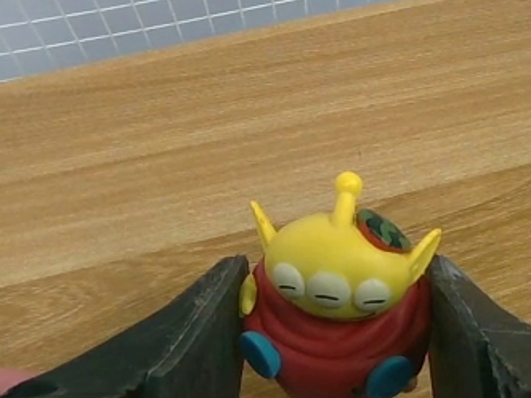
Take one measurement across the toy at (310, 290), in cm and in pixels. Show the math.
Physical size ~ 3.9 cm
Opposite edges: (243, 283), (429, 304)
Size in pixels = sqrt((429 - 243)**2 + (304 - 283)**2) = 187 px
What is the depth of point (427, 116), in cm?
22.3
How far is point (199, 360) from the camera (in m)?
0.099
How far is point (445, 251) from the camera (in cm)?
19.1
